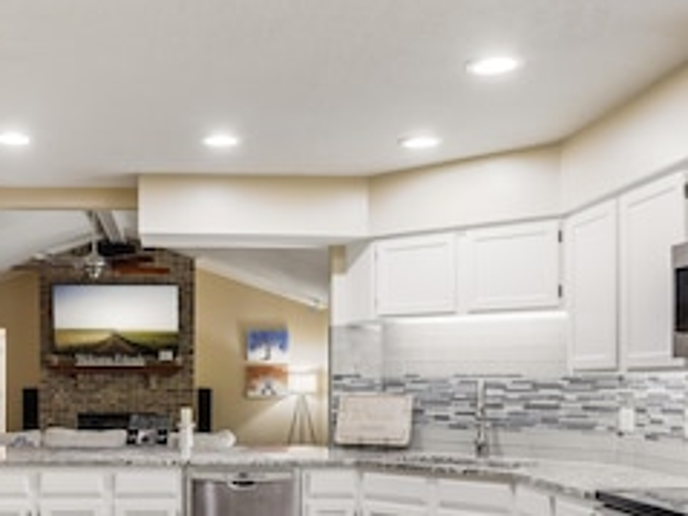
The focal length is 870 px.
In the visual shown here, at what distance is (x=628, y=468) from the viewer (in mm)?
4004

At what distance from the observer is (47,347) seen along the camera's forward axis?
10914mm

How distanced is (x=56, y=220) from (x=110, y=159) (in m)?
5.33

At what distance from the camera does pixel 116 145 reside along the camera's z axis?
4.27 m

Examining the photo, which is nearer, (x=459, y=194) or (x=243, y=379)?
(x=459, y=194)

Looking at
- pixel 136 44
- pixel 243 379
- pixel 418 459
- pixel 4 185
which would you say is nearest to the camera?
pixel 136 44

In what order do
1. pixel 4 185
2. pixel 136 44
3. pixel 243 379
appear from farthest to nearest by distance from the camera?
pixel 243 379
pixel 4 185
pixel 136 44

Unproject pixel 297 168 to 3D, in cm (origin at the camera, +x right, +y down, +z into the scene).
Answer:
(-27, -47, 485)

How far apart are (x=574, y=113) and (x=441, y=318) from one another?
4.31ft

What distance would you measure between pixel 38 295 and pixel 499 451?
878cm

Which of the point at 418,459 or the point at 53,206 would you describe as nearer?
the point at 418,459

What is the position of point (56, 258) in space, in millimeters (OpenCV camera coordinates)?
(-3869, 0, 11363)

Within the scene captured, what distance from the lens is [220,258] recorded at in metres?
10.7

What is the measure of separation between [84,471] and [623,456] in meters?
2.57

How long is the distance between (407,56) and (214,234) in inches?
79.0

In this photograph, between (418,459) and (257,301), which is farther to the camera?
(257,301)

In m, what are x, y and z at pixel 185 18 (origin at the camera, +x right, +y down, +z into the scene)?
(-0.52, -0.75, 2.86)

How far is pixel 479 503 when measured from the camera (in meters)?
4.01

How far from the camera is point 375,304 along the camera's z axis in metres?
4.97

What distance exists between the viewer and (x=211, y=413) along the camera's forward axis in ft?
38.8

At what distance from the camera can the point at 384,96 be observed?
3701mm

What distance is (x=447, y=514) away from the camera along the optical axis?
413cm

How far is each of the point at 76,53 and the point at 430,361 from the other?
2664 millimetres
